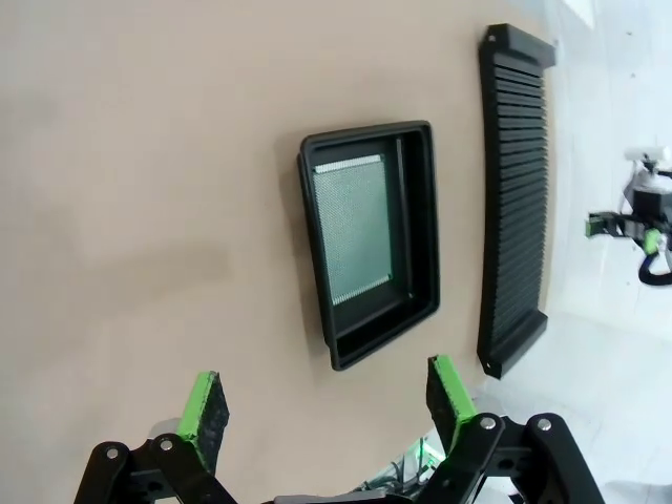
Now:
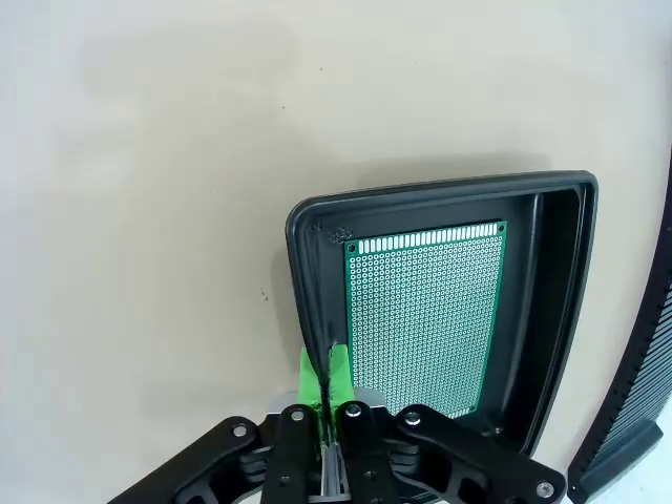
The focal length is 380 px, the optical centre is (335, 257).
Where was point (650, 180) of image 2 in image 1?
[469, 124]
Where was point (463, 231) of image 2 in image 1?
[360, 160]
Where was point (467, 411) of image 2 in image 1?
[387, 278]
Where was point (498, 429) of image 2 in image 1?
[411, 295]
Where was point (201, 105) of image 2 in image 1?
[232, 103]
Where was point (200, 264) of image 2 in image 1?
[235, 188]
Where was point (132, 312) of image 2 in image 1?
[197, 223]
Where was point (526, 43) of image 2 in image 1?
[378, 58]
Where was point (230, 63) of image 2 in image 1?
[244, 82]
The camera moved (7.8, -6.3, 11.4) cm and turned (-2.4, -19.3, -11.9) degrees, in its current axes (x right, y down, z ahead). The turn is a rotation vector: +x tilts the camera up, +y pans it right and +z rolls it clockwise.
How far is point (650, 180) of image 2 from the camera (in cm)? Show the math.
In image 1: (469, 124)
Lens distortion: too large to triangulate
Depth by eye ≈ 19.7 cm
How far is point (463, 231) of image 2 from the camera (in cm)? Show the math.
In image 1: (360, 160)
Lens distortion: small
Without the rotation = (360, 160) rotated by (2.4, 19.3, 11.9) degrees = (521, 155)
Parallax in y = 155 - 231 = -76 px
Pixels from centre = 155 - 257 = -102 px
Depth = (focal length * move down - pixels from centre * move ahead) / parallax = (380 * (-6.3) - (-102) * 11.4) / (-76) = (-2394 - (-1162.8)) / (-76) = -1231.2 / (-76) = 16.2 cm
